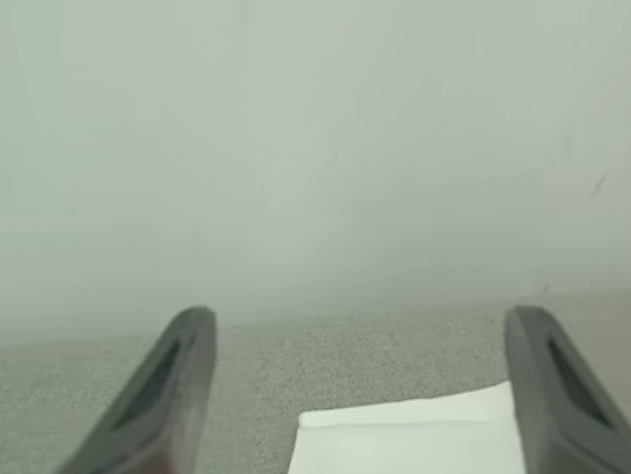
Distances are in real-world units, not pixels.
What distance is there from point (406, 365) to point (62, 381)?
16.2 cm

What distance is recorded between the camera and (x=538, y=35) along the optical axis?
48.4 cm

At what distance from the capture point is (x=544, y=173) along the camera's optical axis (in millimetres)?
532

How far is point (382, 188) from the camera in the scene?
20.39 inches

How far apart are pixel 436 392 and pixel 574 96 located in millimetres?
279

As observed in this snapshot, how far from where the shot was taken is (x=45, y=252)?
1.650 feet

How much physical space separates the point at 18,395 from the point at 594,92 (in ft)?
1.352

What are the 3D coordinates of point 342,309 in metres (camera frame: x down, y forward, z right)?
(0.056, 0.556, 0.020)

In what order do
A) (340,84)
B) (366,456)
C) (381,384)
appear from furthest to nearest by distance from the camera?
(340,84), (381,384), (366,456)

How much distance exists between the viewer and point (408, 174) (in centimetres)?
51.6

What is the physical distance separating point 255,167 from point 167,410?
16.48 inches

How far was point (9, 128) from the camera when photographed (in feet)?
1.519

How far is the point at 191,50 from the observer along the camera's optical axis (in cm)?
45.8

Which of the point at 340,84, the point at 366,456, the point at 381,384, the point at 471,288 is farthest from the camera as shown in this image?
the point at 471,288

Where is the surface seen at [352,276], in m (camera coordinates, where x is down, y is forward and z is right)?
(0.030, 0.546, 0.027)

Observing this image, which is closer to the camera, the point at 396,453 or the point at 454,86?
the point at 396,453

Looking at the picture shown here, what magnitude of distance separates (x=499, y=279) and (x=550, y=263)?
0.043 m

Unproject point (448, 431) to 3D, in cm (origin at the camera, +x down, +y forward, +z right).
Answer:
(7.9, 29.3, 5.4)

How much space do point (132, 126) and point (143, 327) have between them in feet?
0.493

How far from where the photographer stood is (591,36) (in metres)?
0.490

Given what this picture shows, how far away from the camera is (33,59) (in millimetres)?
448

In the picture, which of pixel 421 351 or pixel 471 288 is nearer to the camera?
pixel 421 351

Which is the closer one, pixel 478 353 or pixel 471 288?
pixel 478 353
